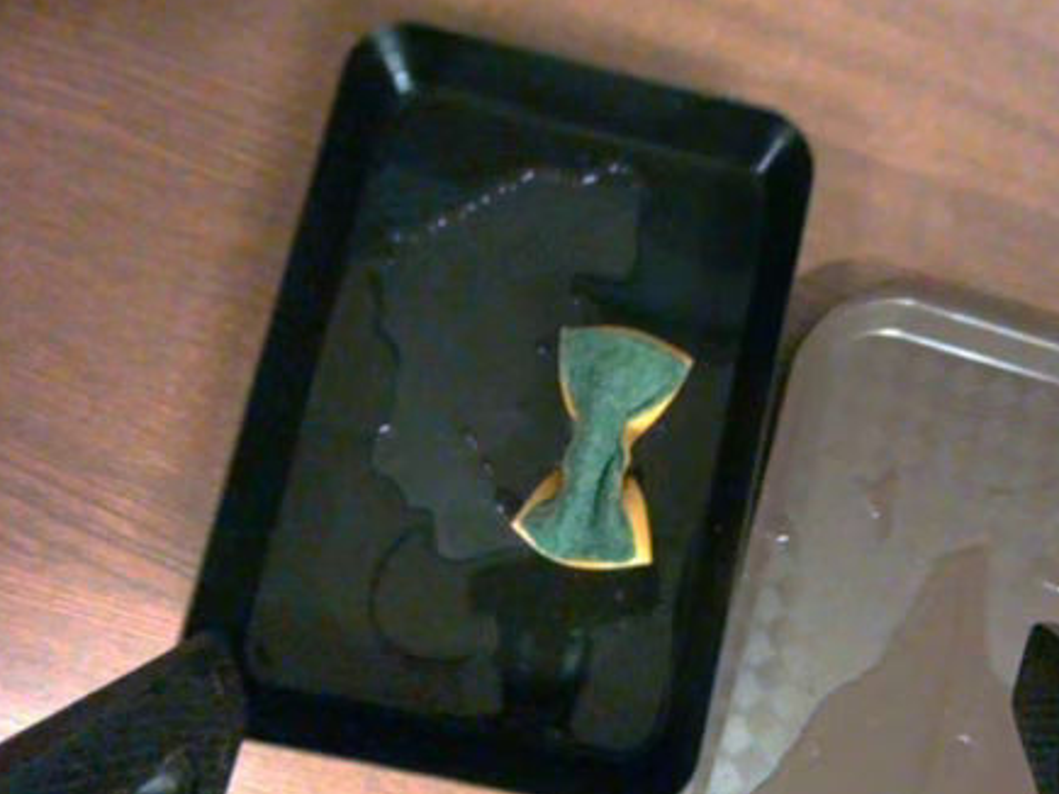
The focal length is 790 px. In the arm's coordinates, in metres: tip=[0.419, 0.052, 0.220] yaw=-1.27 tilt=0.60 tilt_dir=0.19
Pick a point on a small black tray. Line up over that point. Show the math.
Small black tray: at (295, 444)
Spot straight below the gripper: (592, 557)
Gap right in the picture ≈ -0.121 m
Gap up in the picture ≈ 0.043 m
Picture right, in the arm's axes = (cos(yaw), sin(yaw)) = (cos(-1.27), sin(-1.27)) = (0.296, -0.955)
Picture up, in the arm's axes = (-sin(yaw), cos(yaw)) = (0.955, 0.296)
Move = gap right × picture right + gap up × picture up = -0.121 × (0.296, -0.955) + 0.043 × (0.955, 0.296) = (0.005, 0.128) m
Goal = tip + move = (0.419, 0.052) + (0.005, 0.128) = (0.424, 0.180) m
Length of the move = √(0.005² + 0.128²) = 0.128 m
Lined up to begin with (within 0.02 m)? 0.128 ≥ 0.02, so no
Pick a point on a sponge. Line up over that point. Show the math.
Sponge: at (602, 444)
Spot straight below the gripper: (592, 557)
Gap right in the picture ≈ 0.003 m
Gap up in the picture ≈ 0.043 m
Picture right, in the arm's axes = (cos(yaw), sin(yaw)) = (cos(-1.27), sin(-1.27)) = (0.296, -0.955)
Picture up, in the arm's axes = (-sin(yaw), cos(yaw)) = (0.955, 0.296)
Move = gap right × picture right + gap up × picture up = 0.003 × (0.296, -0.955) + 0.043 × (0.955, 0.296) = (0.042, 0.010) m
Goal = tip + move = (0.419, 0.052) + (0.042, 0.010) = (0.461, 0.062) m
Length of the move = √(0.042² + 0.010²) = 0.043 m
Lined up to begin with (within 0.02 m)? 0.043 ≥ 0.02, so no
